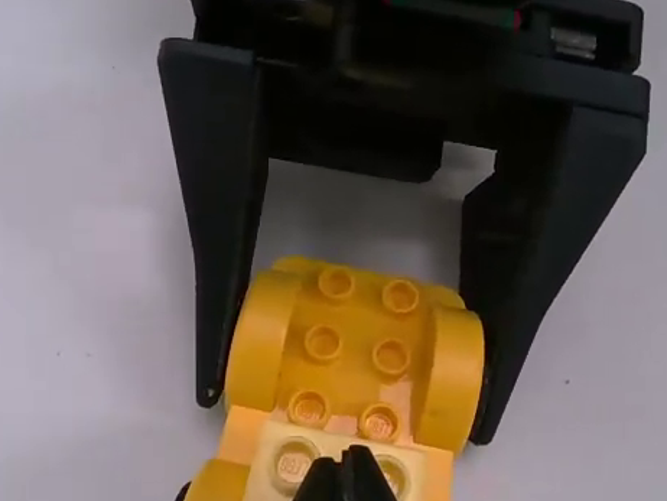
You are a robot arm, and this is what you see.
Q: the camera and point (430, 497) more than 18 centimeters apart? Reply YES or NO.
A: NO.
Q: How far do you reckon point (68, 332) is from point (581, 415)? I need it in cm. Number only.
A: 14.2
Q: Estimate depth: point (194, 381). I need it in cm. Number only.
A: 14.8
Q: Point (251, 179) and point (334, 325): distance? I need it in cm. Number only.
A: 3.8
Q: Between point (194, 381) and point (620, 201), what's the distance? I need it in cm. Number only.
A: 15.2
